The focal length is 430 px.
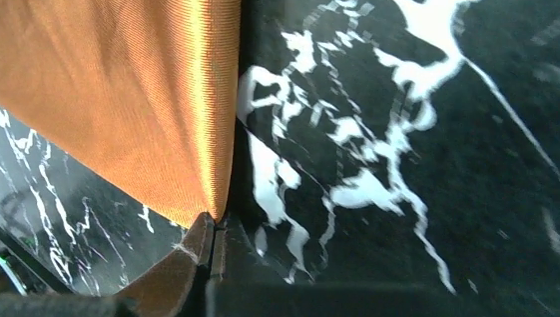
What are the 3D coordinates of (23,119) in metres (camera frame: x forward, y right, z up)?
(0.216, -0.135, 0.021)

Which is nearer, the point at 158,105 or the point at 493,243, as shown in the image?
the point at 493,243

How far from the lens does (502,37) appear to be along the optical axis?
0.260 ft

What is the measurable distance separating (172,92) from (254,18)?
0.039 metres

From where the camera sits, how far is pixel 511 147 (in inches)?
3.40

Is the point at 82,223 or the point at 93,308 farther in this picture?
the point at 82,223

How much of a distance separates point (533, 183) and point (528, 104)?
16 mm

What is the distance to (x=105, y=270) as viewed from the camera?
25.4 cm

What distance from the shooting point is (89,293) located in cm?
29.7

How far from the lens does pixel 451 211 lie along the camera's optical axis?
100 mm

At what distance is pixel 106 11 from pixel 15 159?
0.610 feet

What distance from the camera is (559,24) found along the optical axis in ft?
0.242

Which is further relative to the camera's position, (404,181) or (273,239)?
(273,239)

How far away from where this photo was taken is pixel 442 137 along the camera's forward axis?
93 mm

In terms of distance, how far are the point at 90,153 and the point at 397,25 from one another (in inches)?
5.84

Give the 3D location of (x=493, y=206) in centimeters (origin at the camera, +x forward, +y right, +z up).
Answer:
(9.3, 4.4, -1.0)

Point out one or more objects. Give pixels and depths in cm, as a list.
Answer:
- napkin (85,58): 15.5 cm

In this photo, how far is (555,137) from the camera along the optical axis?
8.1 cm
